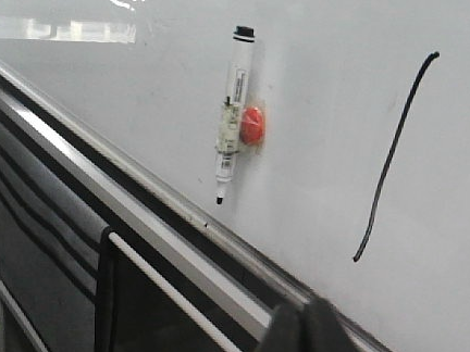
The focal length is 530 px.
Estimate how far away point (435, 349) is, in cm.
31.9
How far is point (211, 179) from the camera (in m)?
0.459
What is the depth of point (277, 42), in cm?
37.5
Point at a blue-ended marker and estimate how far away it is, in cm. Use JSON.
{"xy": [239, 66], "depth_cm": 37.4}
